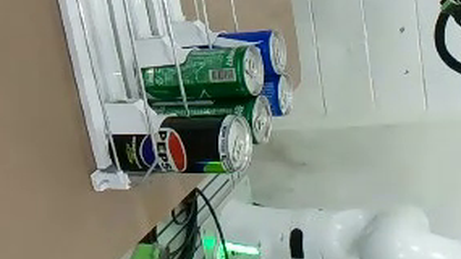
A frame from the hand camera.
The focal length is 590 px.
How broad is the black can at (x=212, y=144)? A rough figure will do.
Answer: 2 in
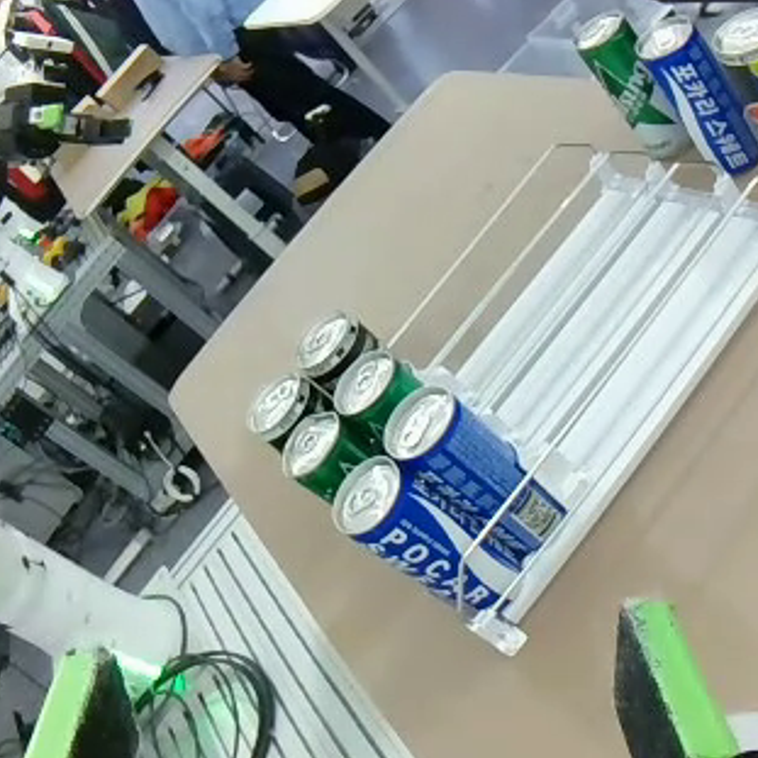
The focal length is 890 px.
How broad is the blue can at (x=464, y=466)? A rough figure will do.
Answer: 2 in
